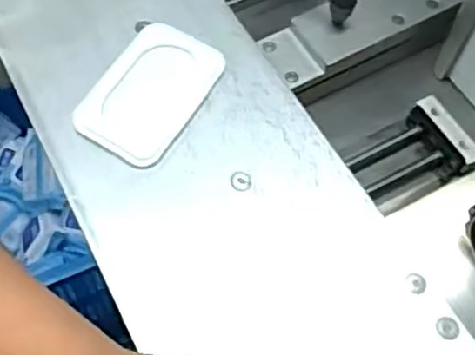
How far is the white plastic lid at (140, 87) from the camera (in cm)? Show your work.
Edges: (191, 35), (103, 150)
Actual span ~ 10.7 cm
Apparent span = sqrt((191 - 103)**2 + (150 - 35)**2) = 145 px
Focal length ~ 680 px
Distance = focal length * actual span / apparent span = 680 * 10.7 / 145 = 50.2 cm
